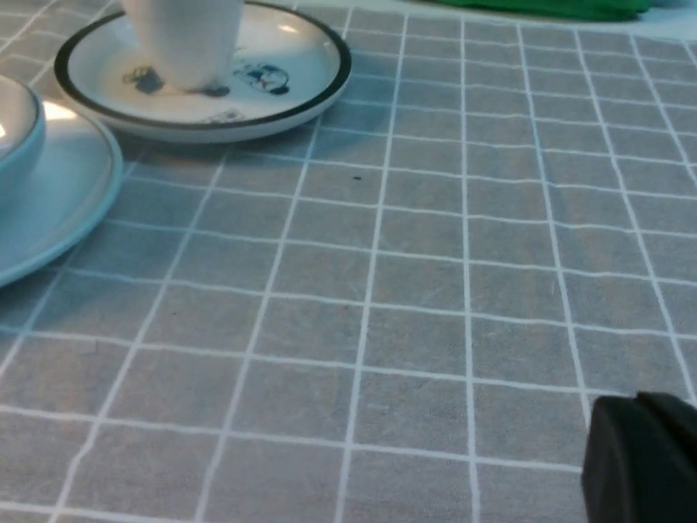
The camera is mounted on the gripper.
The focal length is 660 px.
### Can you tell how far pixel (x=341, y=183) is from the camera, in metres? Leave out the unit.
0.390

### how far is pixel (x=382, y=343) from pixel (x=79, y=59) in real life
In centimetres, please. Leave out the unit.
29.8

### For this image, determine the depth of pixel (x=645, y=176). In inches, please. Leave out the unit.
16.1

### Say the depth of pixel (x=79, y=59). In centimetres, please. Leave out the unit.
45.1

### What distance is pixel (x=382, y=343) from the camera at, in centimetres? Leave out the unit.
29.9

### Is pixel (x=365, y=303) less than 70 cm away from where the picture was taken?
Yes

